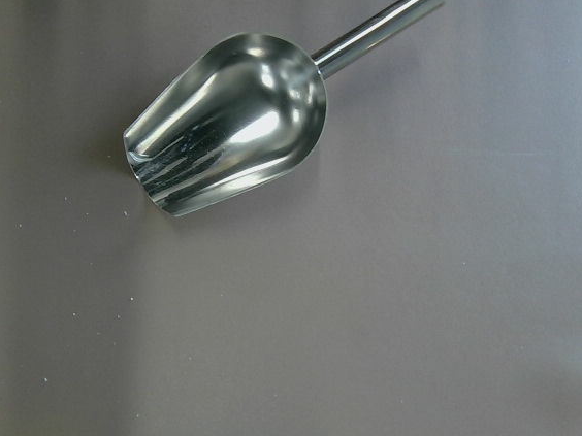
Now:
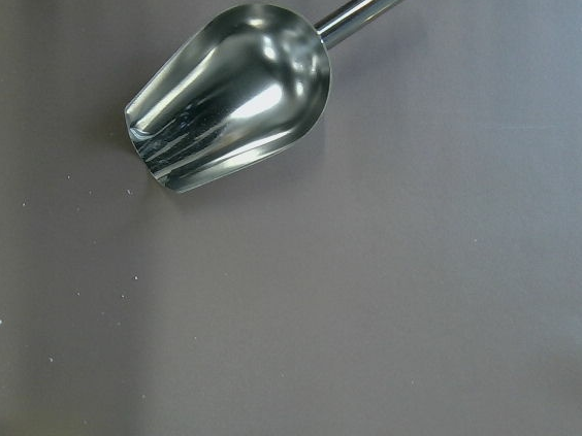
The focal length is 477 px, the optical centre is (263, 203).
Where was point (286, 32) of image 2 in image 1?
[284, 61]
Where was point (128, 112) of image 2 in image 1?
[127, 136]
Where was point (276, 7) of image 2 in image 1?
[274, 38]
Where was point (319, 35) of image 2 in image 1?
[316, 65]
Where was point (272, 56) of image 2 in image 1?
[270, 83]
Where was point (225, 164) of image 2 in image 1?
[223, 188]
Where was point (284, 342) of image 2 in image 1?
[277, 363]
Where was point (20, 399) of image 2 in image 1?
[13, 419]
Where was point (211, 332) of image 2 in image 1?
[205, 353]
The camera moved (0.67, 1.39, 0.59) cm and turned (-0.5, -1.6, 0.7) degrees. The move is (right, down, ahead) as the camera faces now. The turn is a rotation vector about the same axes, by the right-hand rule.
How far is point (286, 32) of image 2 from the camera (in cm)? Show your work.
In image 1: (284, 61)
Lens distortion: small
Corrected for the turn = (284, 61) rotated by (0.5, 1.6, -0.7) degrees = (296, 56)
Disparity in y = 56 − 32 = 24 px
Pixels from centre = 56 − 203 = -147 px
Depth = (focal length × move down − pixels from centre × move ahead) / disparity = (477 × 1.39 − (-147) × 0.59) / 24 = (663.03 − (-86.73)) / 24 = 749.76 / 24 = 31.2 cm
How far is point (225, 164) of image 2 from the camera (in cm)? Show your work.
In image 1: (223, 188)
Lens distortion: small
Corrected for the turn = (223, 188) rotated by (0.5, 1.6, -0.7) degrees = (236, 184)
Disparity in y = 184 − 164 = 20 px
Pixels from centre = 184 − 203 = -19 px
Depth = (focal length × move down − pixels from centre × move ahead) / disparity = (477 × 1.39 − (-19) × 0.59) / 20 = (663.03 − (-11.21)) / 20 = 674.24 / 20 = 33.7 cm
